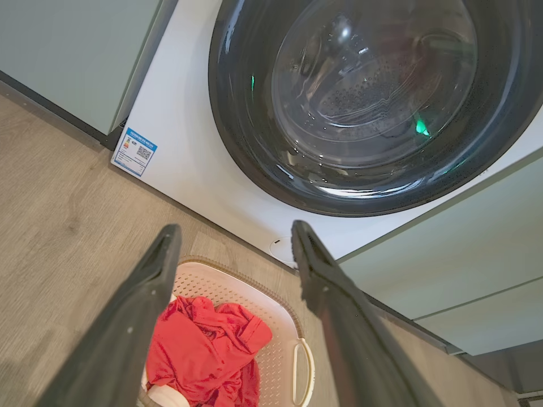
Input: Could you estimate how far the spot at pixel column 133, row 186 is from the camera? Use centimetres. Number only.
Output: 63.8
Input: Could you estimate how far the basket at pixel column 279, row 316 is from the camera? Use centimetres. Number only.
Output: 55.6
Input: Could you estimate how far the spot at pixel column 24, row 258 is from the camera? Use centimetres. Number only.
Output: 42.5
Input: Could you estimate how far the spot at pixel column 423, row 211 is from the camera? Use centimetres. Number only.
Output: 62.0
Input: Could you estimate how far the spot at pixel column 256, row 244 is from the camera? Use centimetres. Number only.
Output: 75.0
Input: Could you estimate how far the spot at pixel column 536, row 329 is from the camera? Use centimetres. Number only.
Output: 101.2
